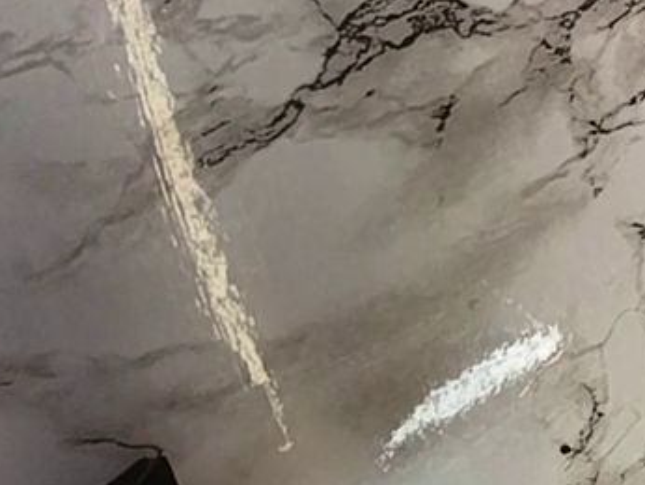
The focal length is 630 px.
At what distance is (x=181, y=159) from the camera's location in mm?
105

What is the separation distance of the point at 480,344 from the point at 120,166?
0.258 ft

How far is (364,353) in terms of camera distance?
119mm

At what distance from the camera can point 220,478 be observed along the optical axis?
0.366ft

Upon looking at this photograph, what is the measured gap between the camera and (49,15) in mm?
95

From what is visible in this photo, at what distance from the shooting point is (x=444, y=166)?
0.121 meters

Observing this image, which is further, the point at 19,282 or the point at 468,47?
the point at 468,47

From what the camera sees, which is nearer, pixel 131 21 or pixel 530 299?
pixel 131 21

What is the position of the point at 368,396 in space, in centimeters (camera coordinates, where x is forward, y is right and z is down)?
(12.0, 0.8, 3.0)

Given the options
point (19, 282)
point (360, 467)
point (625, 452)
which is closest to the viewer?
point (19, 282)

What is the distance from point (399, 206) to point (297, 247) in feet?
0.071

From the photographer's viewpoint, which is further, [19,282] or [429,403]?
[429,403]

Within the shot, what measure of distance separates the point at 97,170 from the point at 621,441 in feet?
0.449

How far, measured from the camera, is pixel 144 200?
10.4 cm

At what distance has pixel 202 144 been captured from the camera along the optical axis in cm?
10.6

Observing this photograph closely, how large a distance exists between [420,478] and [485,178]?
0.064m

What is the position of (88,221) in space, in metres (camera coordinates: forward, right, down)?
(0.101, -0.039, -0.003)

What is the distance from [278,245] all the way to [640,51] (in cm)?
10.2

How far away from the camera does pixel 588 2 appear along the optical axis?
0.131 meters

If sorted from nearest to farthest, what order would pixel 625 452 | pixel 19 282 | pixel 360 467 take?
pixel 19 282
pixel 360 467
pixel 625 452

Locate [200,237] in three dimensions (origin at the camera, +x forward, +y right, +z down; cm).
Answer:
(10.7, -2.1, -0.1)

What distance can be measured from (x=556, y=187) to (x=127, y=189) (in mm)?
89

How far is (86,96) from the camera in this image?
0.099 metres
